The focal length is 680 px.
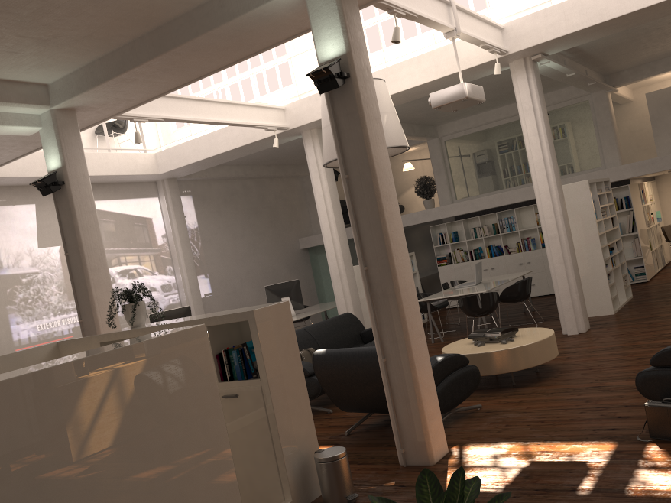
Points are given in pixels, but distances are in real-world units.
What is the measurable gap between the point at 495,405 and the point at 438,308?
6377mm

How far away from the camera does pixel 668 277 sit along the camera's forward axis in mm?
17084

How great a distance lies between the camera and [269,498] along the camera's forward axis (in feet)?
20.8

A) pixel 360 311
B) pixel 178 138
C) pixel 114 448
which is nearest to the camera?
pixel 114 448

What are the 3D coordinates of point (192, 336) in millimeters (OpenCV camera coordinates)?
(-1172, 697, 5542)

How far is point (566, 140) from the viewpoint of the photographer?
18135 millimetres

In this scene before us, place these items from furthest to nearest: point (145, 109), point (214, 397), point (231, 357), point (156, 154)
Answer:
point (156, 154)
point (145, 109)
point (231, 357)
point (214, 397)

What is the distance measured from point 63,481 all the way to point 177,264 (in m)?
13.2

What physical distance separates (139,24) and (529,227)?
13293 mm

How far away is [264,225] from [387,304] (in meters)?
14.3

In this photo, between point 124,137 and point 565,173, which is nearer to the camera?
point 124,137

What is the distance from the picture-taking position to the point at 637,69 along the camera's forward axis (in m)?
16.8

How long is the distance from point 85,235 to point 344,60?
477 cm

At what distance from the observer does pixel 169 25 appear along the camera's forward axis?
26.2 feet

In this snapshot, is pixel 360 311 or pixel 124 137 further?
pixel 124 137

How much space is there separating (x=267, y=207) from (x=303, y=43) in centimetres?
700

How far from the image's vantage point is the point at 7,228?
13978mm

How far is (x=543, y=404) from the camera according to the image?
319 inches

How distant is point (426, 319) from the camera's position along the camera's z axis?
56.3 feet

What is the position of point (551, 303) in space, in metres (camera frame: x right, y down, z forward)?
(5.30, 1.29, 16.58)

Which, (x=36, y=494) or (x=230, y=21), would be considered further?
(x=230, y=21)

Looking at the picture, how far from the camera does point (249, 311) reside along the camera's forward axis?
6.23m

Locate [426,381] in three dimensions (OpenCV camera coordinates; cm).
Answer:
(93, 132, 689)
